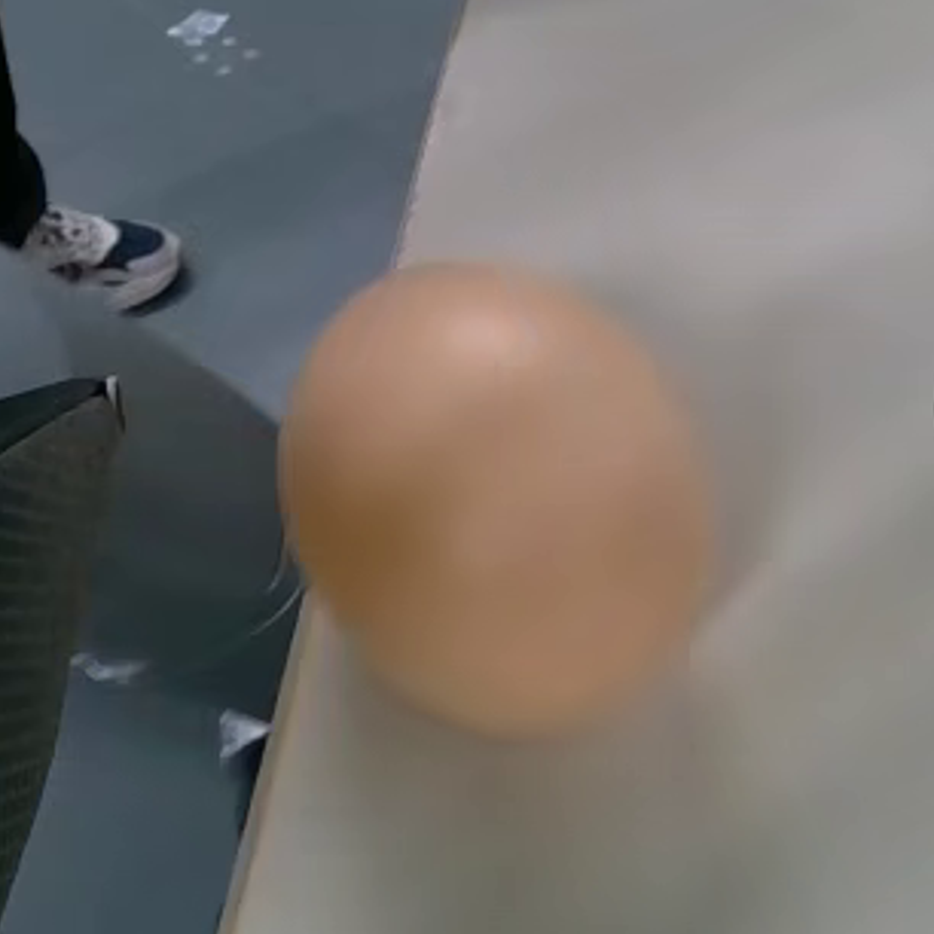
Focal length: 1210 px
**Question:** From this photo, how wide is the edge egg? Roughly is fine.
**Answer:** The breadth of the edge egg is about 4 centimeters.

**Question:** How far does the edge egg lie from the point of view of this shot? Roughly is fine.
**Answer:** The camera sees the edge egg at a depth of 12 centimeters.

